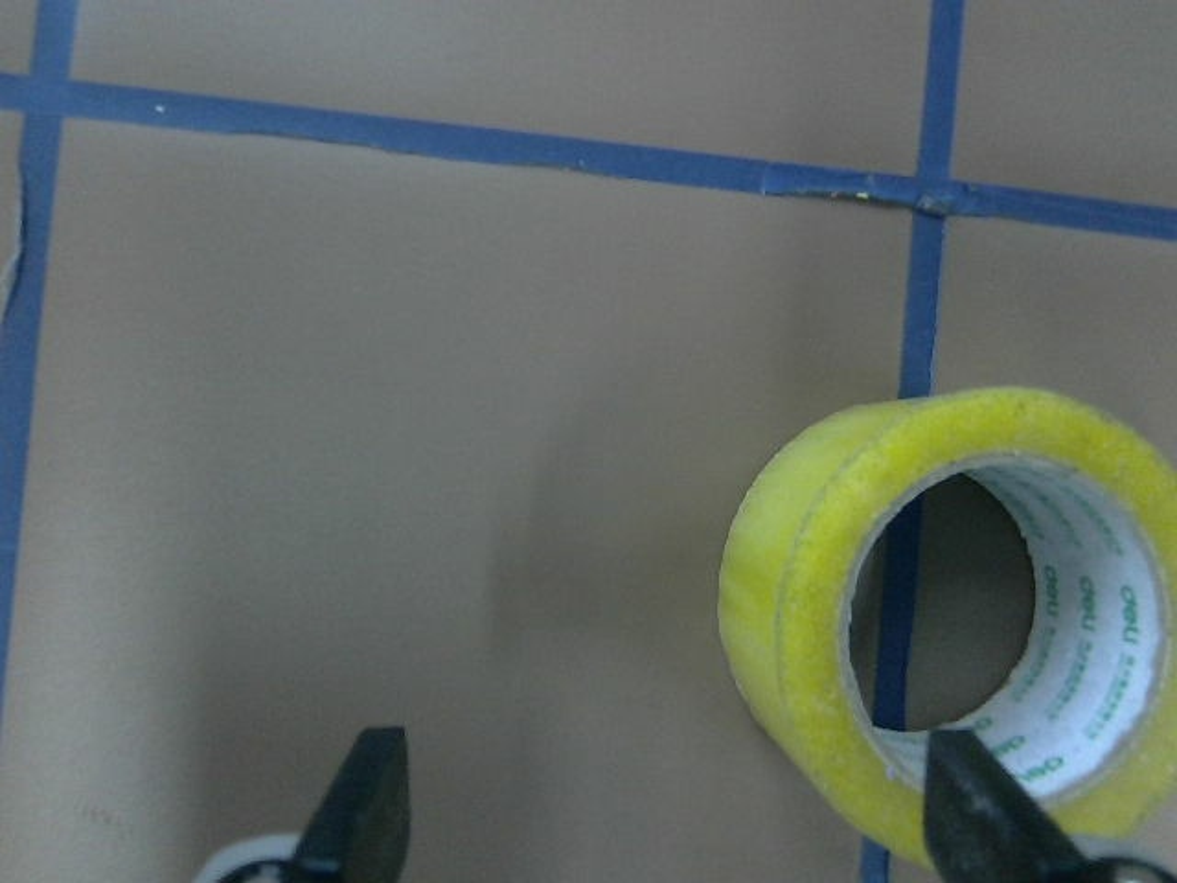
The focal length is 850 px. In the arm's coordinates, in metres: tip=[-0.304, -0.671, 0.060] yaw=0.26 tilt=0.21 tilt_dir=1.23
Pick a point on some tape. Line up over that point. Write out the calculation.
Tape: at (1080, 722)
Where the gripper would land: (609, 671)
Error right in the image ~ 0.116 m
Error up in the image ~ -0.011 m
Image right, in the arm's axes = (cos(yaw), sin(yaw)) = (cos(0.26), sin(0.26)) = (0.966, 0.257)
Image up, in the arm's axes = (-sin(yaw), cos(yaw)) = (-0.257, 0.966)
Move = error right * image right + error up * image up = 0.116 * (0.966, 0.257) + (-0.011) * (-0.257, 0.966) = (0.115, 0.019) m
New position = tip + move = (-0.304, -0.671) + (0.115, 0.019) = (-0.189, -0.652) m
Length of the move = sqrt(0.115**2 + 0.019**2) = 0.117 m
Lined up before moving (within 0.02 m)? 0.117 >= 0.02, so no
